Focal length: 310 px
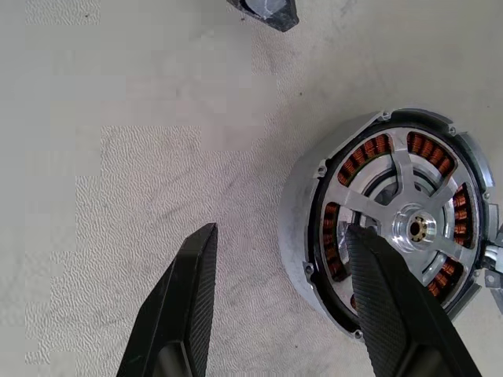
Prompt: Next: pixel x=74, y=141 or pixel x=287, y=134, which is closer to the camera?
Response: pixel x=74, y=141

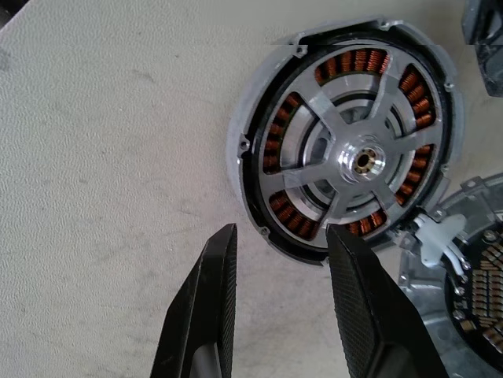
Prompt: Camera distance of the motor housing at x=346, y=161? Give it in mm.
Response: 117

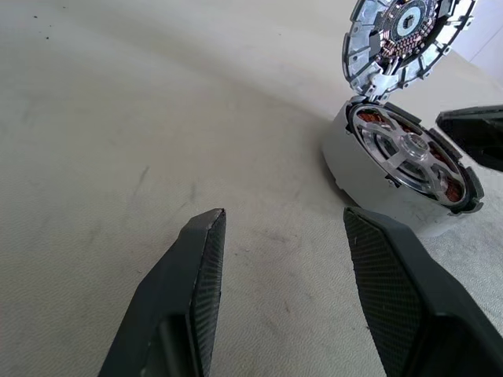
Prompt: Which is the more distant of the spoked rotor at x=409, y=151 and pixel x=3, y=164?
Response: spoked rotor at x=409, y=151

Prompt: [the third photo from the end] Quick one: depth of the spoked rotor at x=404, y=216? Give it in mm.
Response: 113

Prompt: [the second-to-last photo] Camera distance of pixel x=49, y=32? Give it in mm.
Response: 111

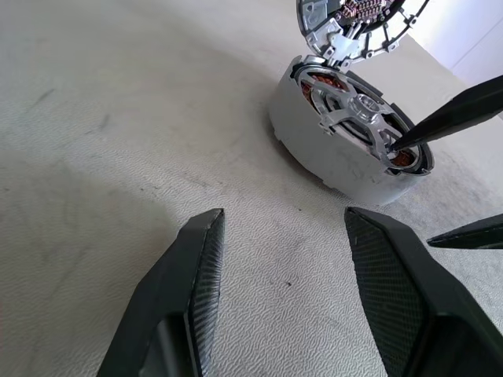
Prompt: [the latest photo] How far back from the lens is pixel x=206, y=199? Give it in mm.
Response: 121

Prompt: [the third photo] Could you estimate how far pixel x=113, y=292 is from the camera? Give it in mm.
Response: 95

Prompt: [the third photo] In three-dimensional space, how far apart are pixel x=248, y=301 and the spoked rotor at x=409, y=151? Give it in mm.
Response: 123

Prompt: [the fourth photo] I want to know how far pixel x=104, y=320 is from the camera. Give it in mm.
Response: 80

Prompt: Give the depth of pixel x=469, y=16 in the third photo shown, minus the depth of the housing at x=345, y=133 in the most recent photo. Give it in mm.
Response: 36

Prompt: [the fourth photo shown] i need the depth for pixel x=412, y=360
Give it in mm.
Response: 64

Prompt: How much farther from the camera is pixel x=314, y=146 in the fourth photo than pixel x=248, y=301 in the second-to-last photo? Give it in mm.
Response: 39

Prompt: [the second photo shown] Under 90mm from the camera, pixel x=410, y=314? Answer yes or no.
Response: Yes.

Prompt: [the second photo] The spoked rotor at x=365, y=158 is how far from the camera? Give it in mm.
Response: 121

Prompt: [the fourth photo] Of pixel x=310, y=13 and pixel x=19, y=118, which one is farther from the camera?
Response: pixel x=310, y=13

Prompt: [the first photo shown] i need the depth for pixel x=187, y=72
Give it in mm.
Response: 126

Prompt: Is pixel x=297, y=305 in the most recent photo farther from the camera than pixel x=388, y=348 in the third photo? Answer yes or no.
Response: Yes.

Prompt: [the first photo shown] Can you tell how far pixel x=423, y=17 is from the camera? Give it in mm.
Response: 158

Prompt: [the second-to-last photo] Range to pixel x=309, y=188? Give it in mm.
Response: 165

